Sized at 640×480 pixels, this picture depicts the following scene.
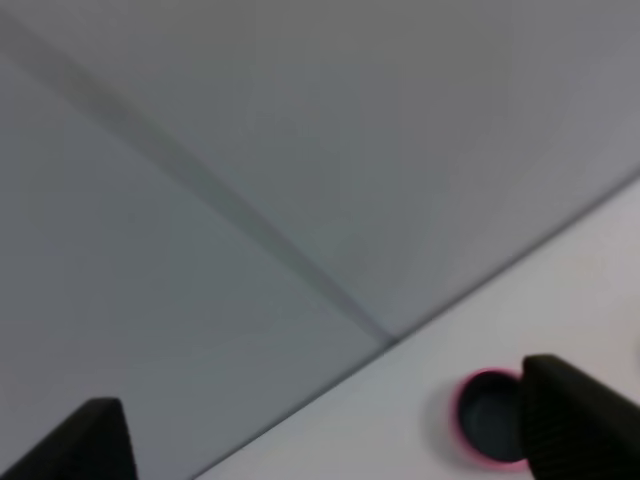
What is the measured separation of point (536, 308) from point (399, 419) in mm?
186

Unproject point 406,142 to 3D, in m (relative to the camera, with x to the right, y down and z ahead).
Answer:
(0.065, -0.070, 0.451)

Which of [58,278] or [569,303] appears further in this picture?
[569,303]

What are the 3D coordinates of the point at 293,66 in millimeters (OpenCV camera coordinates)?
(-15, -99, 357)

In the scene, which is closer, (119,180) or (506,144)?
(119,180)

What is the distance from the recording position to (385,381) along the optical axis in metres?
0.677

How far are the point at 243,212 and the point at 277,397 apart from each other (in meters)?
0.287

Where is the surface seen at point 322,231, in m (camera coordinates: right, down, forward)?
(0.003, -0.004, 0.480)

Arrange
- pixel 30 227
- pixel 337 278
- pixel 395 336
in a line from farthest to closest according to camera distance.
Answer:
pixel 395 336
pixel 337 278
pixel 30 227

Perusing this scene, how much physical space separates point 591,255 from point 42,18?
56.5 cm

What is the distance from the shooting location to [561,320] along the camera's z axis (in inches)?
24.68

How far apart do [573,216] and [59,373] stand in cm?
52.0

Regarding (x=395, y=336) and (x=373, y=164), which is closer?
(x=373, y=164)

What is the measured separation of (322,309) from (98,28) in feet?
1.095

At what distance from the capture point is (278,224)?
45.1cm

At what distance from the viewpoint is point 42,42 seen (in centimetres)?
28.8

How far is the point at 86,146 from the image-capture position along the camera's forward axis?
13.22 inches

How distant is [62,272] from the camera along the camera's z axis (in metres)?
0.392

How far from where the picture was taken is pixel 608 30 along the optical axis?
0.469 meters

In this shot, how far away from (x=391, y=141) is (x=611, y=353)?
328 mm

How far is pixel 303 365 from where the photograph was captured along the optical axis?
62.0 cm

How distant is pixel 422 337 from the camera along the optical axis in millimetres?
682

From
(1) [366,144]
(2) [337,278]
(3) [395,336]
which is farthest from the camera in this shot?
(3) [395,336]
